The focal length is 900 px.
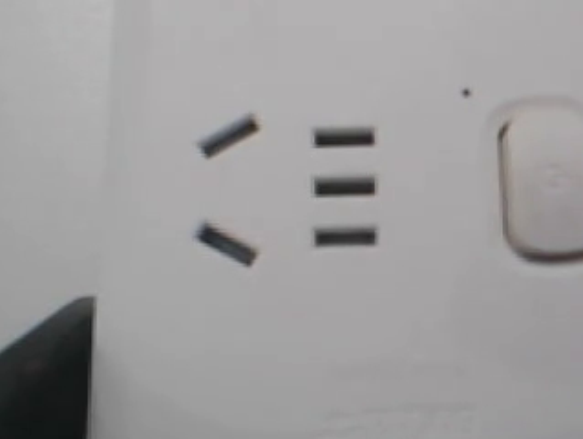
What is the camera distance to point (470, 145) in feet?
0.342

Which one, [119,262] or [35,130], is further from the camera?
[35,130]

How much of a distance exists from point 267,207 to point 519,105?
3.2 centimetres

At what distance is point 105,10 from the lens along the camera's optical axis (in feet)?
0.496

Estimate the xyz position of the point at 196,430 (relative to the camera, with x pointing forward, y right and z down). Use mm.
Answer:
(99, -10, 22)

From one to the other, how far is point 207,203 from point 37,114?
0.179ft

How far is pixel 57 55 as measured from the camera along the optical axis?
150mm

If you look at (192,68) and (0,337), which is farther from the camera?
(0,337)

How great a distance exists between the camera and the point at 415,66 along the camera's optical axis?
0.351ft

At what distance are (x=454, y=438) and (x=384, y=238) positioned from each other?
0.90 inches

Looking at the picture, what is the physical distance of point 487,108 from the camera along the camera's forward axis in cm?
10.5

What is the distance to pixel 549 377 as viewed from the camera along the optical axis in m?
0.098

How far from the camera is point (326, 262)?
102mm

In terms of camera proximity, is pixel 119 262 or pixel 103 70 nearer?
pixel 119 262

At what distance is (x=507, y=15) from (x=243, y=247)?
0.043 metres

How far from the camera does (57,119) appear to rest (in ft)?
0.483

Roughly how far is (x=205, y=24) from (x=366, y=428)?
0.051 m

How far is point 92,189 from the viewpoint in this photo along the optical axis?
0.474 feet

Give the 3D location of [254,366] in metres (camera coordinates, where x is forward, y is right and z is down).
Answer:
(0.100, -0.004, 0.016)

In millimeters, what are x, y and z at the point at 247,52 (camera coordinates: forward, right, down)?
(109, -5, -20)

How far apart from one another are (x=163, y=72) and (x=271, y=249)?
25 mm
